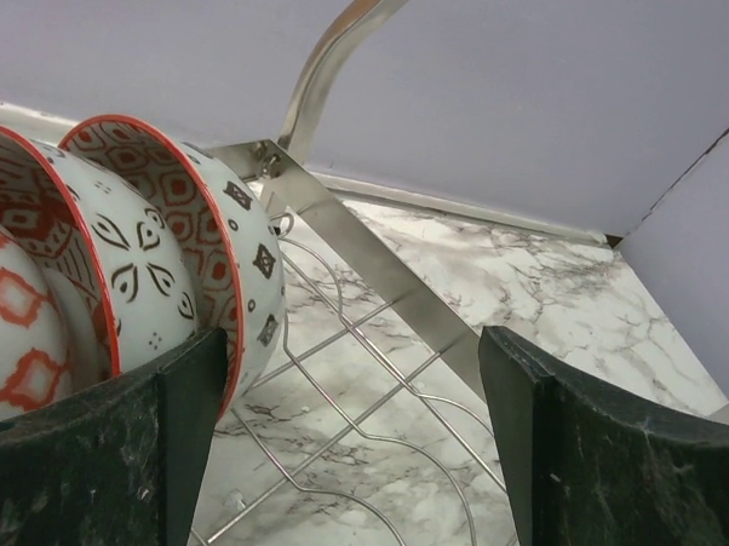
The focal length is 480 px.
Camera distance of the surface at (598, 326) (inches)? I'd estimate 16.8 in.
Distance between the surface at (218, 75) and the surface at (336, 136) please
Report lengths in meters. Roughly 0.106 m in a straight line.
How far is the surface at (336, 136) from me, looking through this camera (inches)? About 16.4 in.
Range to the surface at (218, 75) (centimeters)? 35.9 cm.
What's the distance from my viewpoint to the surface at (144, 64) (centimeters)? Approximately 34.4 cm.
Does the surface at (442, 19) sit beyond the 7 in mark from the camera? yes
